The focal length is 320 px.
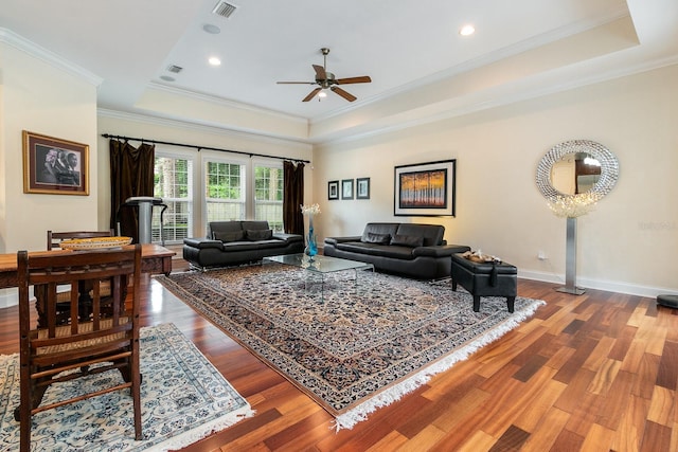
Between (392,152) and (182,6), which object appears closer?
(182,6)

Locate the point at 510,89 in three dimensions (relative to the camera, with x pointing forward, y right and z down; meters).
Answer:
(4.63, 2.49, -1.99)

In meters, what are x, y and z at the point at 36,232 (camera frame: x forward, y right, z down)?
(3.71, -3.53, 0.07)

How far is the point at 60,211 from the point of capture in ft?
13.0

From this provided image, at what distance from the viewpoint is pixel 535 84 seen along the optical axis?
14.6 ft

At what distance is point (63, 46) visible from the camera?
350 cm

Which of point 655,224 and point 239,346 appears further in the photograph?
point 655,224

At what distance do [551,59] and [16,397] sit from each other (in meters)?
5.81

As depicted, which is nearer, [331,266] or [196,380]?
[196,380]

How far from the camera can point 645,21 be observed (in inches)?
119

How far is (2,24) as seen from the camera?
310cm

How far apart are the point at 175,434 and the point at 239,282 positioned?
3127 mm

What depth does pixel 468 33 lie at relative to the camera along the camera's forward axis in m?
3.85

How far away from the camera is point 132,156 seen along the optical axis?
591 cm

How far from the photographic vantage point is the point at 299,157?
8.48 m

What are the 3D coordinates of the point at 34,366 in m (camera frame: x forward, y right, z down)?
(1.37, -1.31, 0.61)

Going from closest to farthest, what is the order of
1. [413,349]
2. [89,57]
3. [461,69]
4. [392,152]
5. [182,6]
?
[413,349], [182,6], [89,57], [461,69], [392,152]

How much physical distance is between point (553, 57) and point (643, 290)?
311 cm

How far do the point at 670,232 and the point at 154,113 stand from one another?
7.93 metres

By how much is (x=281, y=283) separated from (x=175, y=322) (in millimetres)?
1677

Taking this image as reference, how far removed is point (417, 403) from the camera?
1.79 m

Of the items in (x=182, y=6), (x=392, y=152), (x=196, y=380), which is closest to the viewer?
(x=196, y=380)

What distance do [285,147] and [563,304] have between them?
667 cm
